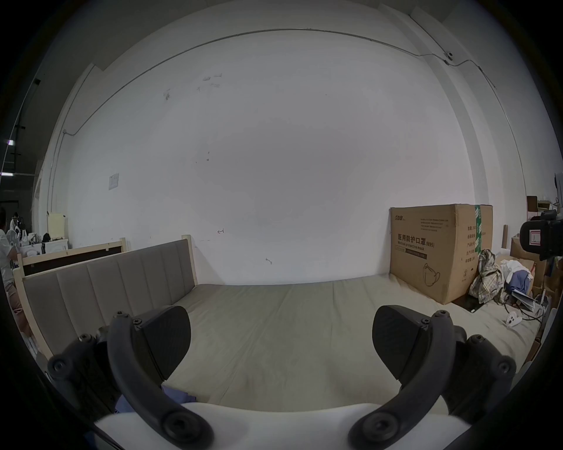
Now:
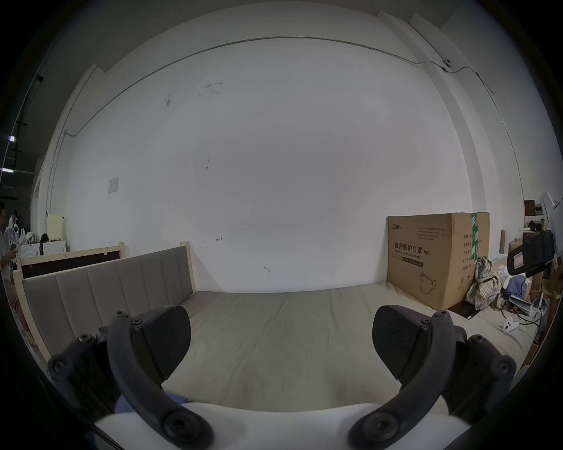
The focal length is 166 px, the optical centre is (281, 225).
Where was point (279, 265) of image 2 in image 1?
[281, 256]
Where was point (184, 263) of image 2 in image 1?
[186, 256]
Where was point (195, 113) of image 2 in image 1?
[194, 106]
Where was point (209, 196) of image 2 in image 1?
[210, 188]
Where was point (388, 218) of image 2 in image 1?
[391, 209]
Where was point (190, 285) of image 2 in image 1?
[192, 278]
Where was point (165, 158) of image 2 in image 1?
[165, 152]
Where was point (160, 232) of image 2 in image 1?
[161, 226]
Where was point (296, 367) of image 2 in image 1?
[298, 360]
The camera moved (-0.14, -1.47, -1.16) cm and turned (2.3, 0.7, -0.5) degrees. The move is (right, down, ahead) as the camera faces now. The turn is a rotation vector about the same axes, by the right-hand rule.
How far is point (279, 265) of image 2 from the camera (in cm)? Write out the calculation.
In image 1: (281, 256)
Lens distortion: small
Without the rotation = (281, 256) rotated by (-2.3, -0.7, 0.5) degrees = (279, 263)
Disparity in y = 263 − 265 = -2 px, too small to triangulate
Depth ≈ 112.6 cm
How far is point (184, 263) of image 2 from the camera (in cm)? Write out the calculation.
In image 1: (186, 256)
Lens distortion: too large to triangulate
Depth ≈ 103.3 cm
